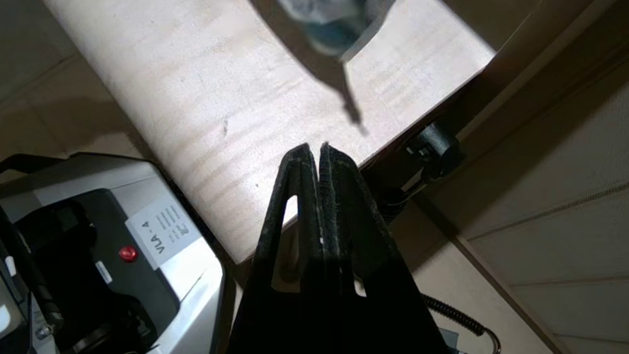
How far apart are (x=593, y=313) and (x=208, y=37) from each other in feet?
2.678

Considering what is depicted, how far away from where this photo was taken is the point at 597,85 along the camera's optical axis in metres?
0.487

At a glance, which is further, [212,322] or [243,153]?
[212,322]

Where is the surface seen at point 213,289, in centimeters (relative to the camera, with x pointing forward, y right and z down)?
(75.5, -17.5, 19.6)

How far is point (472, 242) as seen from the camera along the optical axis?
1011mm

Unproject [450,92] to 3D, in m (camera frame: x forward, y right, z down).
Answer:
(0.291, 0.088, -0.054)

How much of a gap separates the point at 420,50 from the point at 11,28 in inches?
52.29

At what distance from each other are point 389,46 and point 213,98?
0.121m

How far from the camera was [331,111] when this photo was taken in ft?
0.922

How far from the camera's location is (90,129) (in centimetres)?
110.0

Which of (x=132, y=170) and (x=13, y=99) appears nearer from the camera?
(x=132, y=170)

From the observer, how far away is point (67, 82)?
1137 mm

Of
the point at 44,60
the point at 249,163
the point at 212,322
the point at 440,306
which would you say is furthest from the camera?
the point at 44,60

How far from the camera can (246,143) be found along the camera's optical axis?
0.889ft

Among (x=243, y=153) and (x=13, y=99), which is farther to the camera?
(x=13, y=99)

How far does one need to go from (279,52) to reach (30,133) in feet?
3.525

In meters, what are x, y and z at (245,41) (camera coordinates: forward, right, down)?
(0.290, -0.046, -0.090)

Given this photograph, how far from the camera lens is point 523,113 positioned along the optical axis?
23.86 inches

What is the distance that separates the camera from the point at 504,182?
754mm

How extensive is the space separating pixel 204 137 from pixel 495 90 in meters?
0.191

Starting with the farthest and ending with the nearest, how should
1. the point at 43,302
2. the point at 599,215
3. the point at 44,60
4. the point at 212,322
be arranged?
the point at 44,60 > the point at 212,322 > the point at 599,215 > the point at 43,302

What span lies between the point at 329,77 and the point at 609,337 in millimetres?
798

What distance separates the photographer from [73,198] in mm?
781
